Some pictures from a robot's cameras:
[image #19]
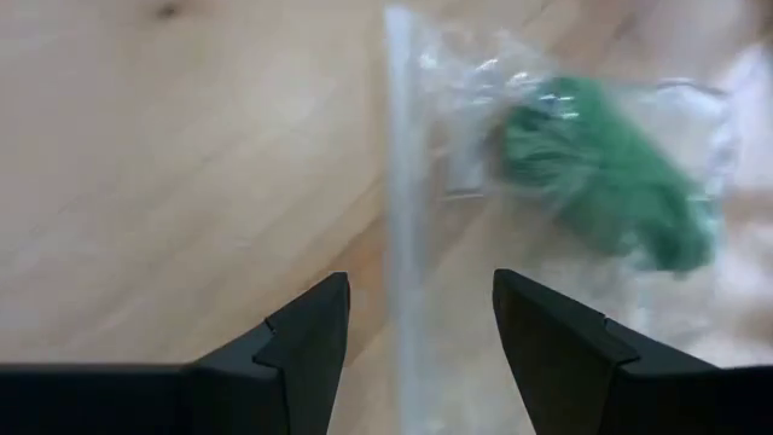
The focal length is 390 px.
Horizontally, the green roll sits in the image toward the right.
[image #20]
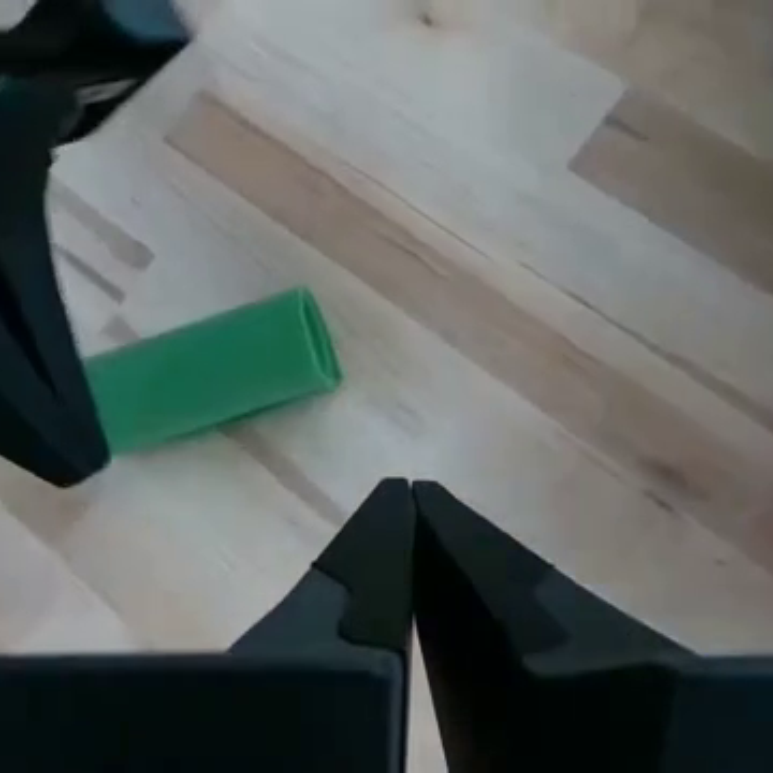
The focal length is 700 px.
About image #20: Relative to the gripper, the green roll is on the left.
